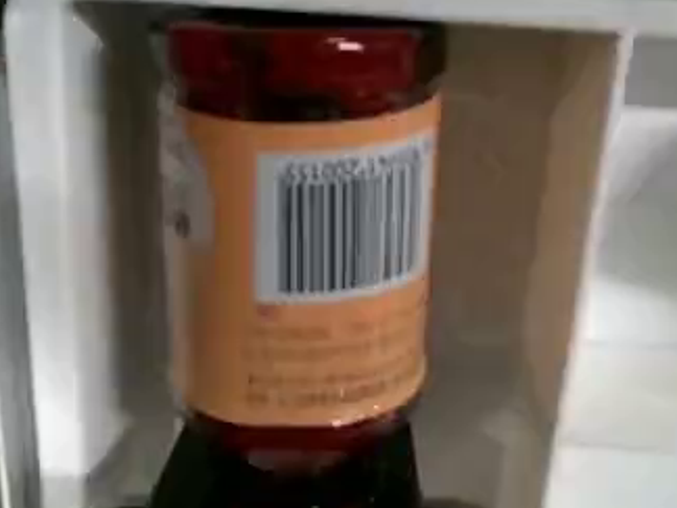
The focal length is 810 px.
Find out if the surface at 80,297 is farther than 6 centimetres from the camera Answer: yes
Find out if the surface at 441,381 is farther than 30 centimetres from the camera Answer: no
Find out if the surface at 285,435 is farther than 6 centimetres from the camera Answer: yes
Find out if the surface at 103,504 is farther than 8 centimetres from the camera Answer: yes
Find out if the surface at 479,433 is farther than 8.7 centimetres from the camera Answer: yes
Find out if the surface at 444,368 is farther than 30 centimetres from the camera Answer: no
